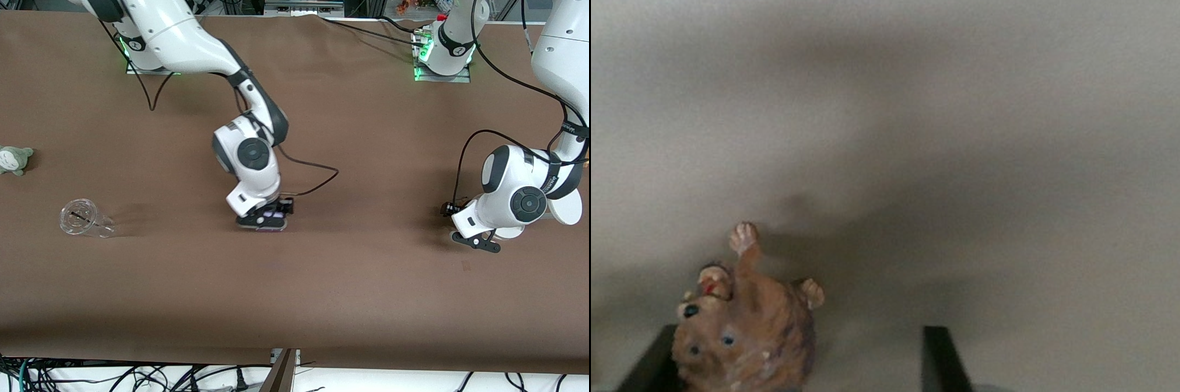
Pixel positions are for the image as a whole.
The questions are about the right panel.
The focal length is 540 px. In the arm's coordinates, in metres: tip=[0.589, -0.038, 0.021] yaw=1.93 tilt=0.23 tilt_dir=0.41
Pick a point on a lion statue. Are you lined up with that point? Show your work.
Lion statue: pixel (745, 356)
Spot straight below the gripper: (806, 350)
Gap right in the picture ~ -0.011 m
Gap up in the picture ~ 0.025 m
Picture right, in the arm's axes = (cos(yaw), sin(yaw)) = (cos(1.93), sin(1.93)) = (-0.352, 0.936)
Picture up, in the arm's axes = (-sin(yaw), cos(yaw)) = (-0.936, -0.352)
Move = gap right * picture right + gap up * picture up = -0.011 * (-0.352, 0.936) + 0.025 * (-0.936, -0.352) = (-0.020, -0.019) m
Target = tip + move = (0.589, -0.038) + (-0.020, -0.019) = (0.569, -0.057) m
Length of the move = sqrt((-0.020)**2 + (-0.019)**2) = 0.028 m
Lined up (within 0.02 m)? 0.028 >= 0.02, so no
